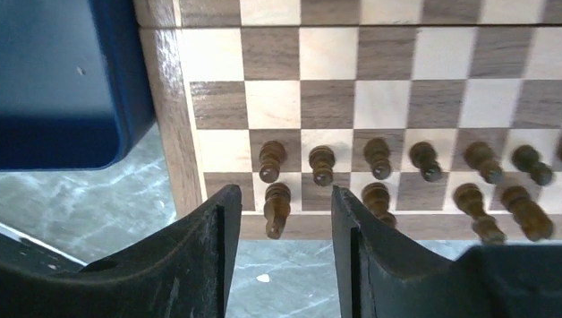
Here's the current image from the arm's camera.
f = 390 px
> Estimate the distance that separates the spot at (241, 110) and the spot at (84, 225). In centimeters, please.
17 cm
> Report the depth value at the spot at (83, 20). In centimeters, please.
23 cm
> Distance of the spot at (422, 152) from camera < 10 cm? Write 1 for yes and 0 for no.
0
